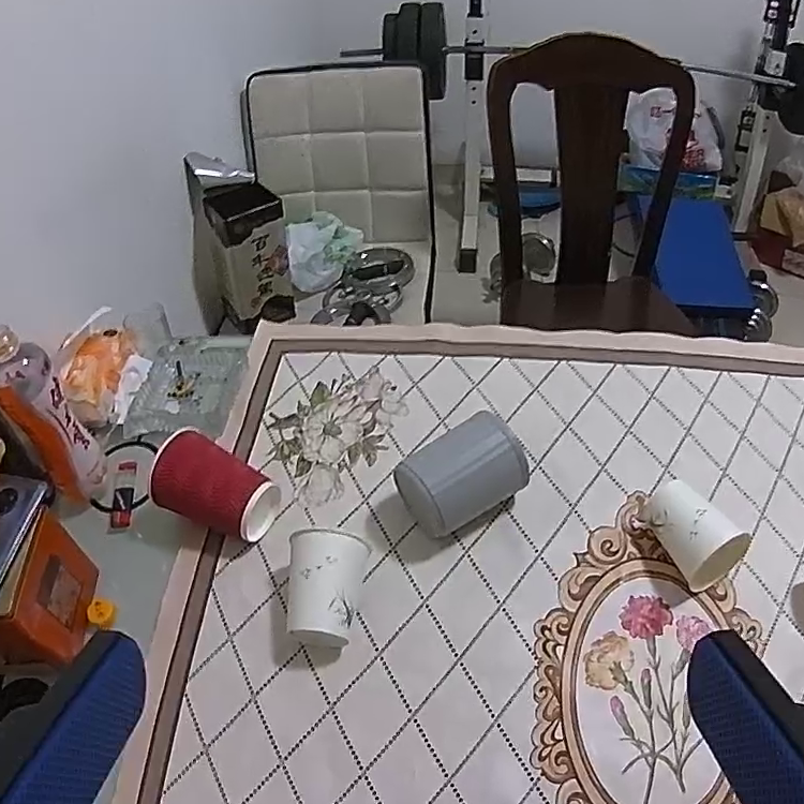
With the red cup @ (196, 480) as the reference, the white cup @ (690, 529) lies to the right in the picture.
Horizontal move in the image needed to bring the grey cup @ (459, 475) to the white cup @ (690, 529): right.
